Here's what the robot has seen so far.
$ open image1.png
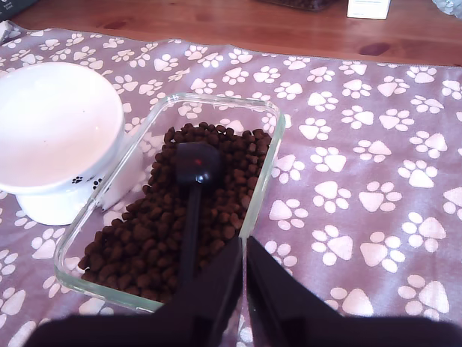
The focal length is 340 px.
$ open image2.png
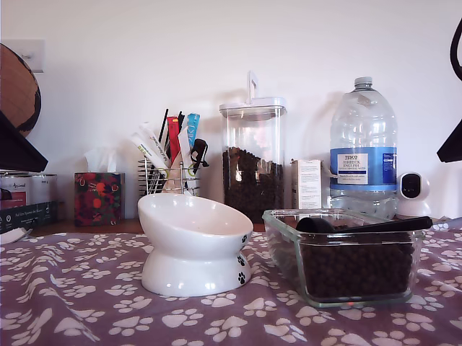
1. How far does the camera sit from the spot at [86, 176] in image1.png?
The spot at [86, 176] in image1.png lies at roughly 11.1 in from the camera.
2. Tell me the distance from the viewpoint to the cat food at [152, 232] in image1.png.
The picture puts the cat food at [152, 232] in image1.png at a depth of 9.2 in.
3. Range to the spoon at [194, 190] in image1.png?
The camera depth at the spoon at [194, 190] in image1.png is 9.9 in.
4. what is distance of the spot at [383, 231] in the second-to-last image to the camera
The spot at [383, 231] in the second-to-last image has a depth from the camera of 10.4 in.
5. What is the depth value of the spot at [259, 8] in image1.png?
The spot at [259, 8] in image1.png has a depth from the camera of 21.3 in.
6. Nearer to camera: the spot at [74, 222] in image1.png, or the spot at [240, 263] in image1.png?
Between the spot at [74, 222] in image1.png and the spot at [240, 263] in image1.png, the one closer to the camera is the spot at [240, 263] in image1.png.
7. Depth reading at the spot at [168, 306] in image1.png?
The spot at [168, 306] in image1.png is at a depth of 3.2 in.
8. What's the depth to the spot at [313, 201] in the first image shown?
As far as I can tell, the spot at [313, 201] in the first image shown is 11.5 in from the camera.
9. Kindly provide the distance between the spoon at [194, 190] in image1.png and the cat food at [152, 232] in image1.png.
A string stretched from the spoon at [194, 190] in image1.png to the cat food at [152, 232] in image1.png would measure 1.7 in.
